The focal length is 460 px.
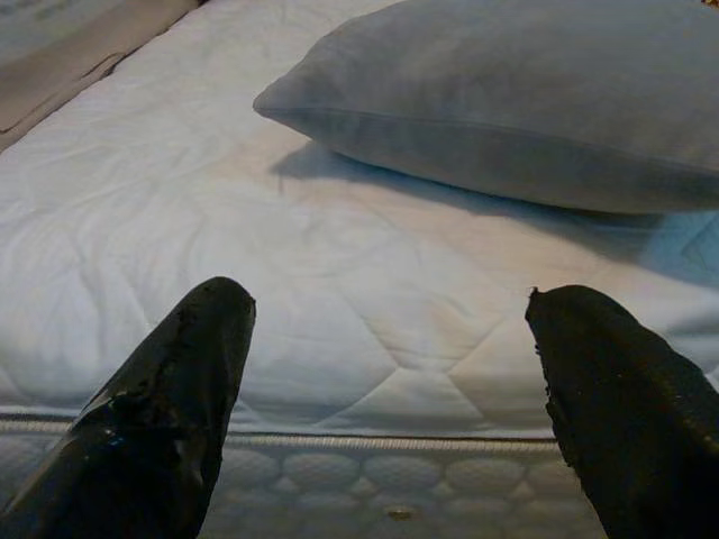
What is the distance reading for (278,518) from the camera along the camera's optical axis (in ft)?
1.426

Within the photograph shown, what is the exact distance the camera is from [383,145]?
0.411 meters

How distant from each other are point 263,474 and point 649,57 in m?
0.435

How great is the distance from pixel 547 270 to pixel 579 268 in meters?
0.025

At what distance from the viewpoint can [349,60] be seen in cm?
39.5

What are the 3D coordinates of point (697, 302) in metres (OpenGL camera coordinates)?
(0.251, -0.030, -0.332)

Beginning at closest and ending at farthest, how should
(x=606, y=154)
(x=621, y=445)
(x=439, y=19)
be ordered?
(x=621, y=445) < (x=606, y=154) < (x=439, y=19)

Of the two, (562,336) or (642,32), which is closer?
(562,336)

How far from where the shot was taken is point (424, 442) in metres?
0.347

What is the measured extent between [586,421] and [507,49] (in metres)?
0.322

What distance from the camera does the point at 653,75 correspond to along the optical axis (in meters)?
0.301

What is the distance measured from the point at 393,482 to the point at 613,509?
34.5 centimetres

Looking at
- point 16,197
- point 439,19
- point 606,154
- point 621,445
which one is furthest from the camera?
point 16,197

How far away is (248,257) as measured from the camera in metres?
0.391

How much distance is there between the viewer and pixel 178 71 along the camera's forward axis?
766mm

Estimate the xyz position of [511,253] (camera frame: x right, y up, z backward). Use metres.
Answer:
(0.126, 0.008, -0.372)

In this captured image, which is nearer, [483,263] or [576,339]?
[576,339]

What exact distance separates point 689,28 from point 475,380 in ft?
1.005

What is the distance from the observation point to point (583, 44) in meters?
0.319

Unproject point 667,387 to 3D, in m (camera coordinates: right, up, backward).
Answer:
(0.044, -0.018, -0.064)

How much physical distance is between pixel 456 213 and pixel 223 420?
1.177 feet

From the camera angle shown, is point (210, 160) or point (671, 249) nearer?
point (671, 249)

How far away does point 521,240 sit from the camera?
1.248ft
